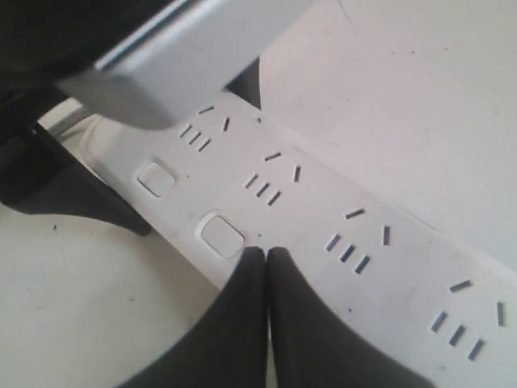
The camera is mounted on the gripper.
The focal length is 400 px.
Looking at the image, does the power strip located at (324, 211) sit to the right of the end effector?
(1) No
(2) Yes
2

How far in front of the end effector tip, along its axis, is the power strip located at (324, 211)?
0.8 inches

How big a vertical shift, in the gripper's frame, aims the gripper at the power strip located at (324, 211)?
up by 0.5 inches

